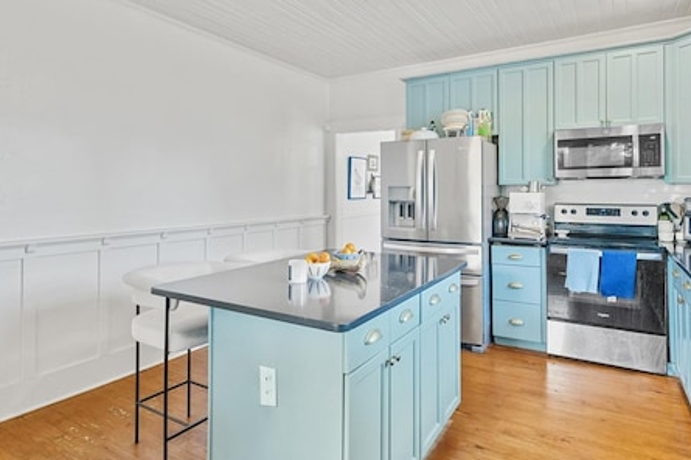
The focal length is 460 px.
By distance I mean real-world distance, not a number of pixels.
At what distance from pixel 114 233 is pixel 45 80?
109cm

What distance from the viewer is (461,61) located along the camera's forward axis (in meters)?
4.47

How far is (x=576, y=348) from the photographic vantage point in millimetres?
3600

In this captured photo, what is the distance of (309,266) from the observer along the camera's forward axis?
2114mm

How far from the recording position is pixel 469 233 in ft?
12.5

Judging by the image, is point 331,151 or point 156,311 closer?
point 156,311

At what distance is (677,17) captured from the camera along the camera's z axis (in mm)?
3429

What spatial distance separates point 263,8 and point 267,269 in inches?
80.8

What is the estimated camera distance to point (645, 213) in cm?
363

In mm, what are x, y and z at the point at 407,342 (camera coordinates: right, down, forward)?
(264, 470, 1975)

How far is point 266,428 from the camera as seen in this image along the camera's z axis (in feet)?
5.57

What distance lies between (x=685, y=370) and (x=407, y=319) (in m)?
1.98

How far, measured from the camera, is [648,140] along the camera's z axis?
3.45 meters

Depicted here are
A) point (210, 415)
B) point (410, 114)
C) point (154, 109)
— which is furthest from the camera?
point (410, 114)

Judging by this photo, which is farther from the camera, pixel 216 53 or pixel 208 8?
pixel 216 53

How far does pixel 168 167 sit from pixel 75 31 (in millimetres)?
1119

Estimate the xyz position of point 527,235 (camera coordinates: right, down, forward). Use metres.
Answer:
(1.52, 0.04, 3.82)

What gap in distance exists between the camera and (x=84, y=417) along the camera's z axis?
286 cm

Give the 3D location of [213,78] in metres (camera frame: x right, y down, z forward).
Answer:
(-1.16, -1.34, 3.96)

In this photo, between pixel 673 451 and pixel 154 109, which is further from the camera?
pixel 154 109

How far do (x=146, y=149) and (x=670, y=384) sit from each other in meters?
4.10

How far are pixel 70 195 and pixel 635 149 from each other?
4.13 meters

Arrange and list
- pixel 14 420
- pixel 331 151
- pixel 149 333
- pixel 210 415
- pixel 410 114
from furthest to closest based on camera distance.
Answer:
pixel 331 151 → pixel 410 114 → pixel 14 420 → pixel 149 333 → pixel 210 415
